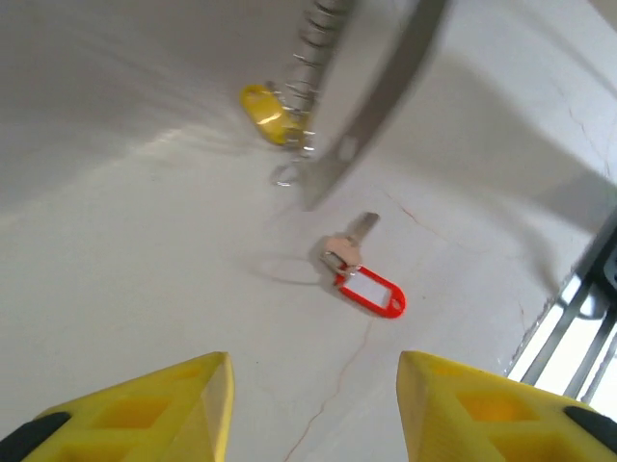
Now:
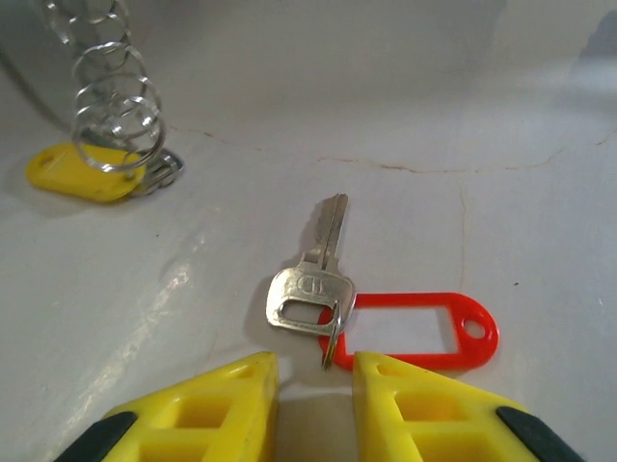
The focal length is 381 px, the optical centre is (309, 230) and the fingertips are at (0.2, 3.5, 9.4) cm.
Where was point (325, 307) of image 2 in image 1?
[345, 263]
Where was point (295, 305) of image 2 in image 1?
[333, 255]
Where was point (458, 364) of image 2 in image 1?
[382, 313]
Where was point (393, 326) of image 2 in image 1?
[367, 286]
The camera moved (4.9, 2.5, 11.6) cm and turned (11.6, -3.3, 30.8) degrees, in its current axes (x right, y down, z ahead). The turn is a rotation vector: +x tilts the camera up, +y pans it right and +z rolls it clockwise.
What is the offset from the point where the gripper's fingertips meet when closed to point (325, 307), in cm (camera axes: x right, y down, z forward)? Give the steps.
Same point in image 1: (345, 263)
Lens distortion: small
With the camera's turn undone = (345, 263) rotated by (-11.6, 3.3, -30.8) degrees = (401, 310)
Parallax in x = 401 − 325 = 76 px
Pixels from centre = 401 − 309 = 92 px
Depth = (focal length × move right − pixels from centre × move ahead) ÷ parallax = (381 × 4.9 − 92 × 11.6) ÷ 76 = (1866.9 − 1067.2) ÷ 76 = 799.7 ÷ 76 = 10.5 cm
Right of the camera = (x − centre x) × depth ÷ focal length = (325 − 309) × 10.5 ÷ 381 = 0.4 cm
Down from the camera = (y − centre y) × depth ÷ focal length = (307 − 230) × 10.5 ÷ 381 = 2.1 cm
Offset = (right, down, depth) − fingertips = (0.4, 2.1, 10.5) − (0.2, 3.5, 9.4) = (0.2, -1.4, 1.1) cm
Between the fingers? no
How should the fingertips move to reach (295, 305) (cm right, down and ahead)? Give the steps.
Same point in image 1: (333, 255)
Lens distortion: small
With the camera's turn undone = (333, 255) rotated by (-11.6, 3.3, -30.8) degrees = (386, 309)
Parallax in x = 386 − 295 = 91 px
Pixels from centre = 386 − 309 = 77 px
Depth = (focal length × move right − pixels from centre × move ahead) ÷ parallax = (381 × 4.9 − 77 × 11.6) ÷ 91 = (1866.9 − 893.2) ÷ 91 = 973.7 ÷ 91 = 10.7 cm
Right of the camera = (x − centre x) × depth ÷ focal length = (295 − 309) × 10.7 ÷ 381 = -0.4 cm
Down from the camera = (y − centre y) × depth ÷ focal length = (305 − 230) × 10.7 ÷ 381 = 2.1 cm
Offset = (right, down, depth) − fingertips = (-0.4, 2.1, 10.7) − (0.2, 3.5, 9.4) = (-0.6, -1.4, 1.3) cm
Between the fingers? no
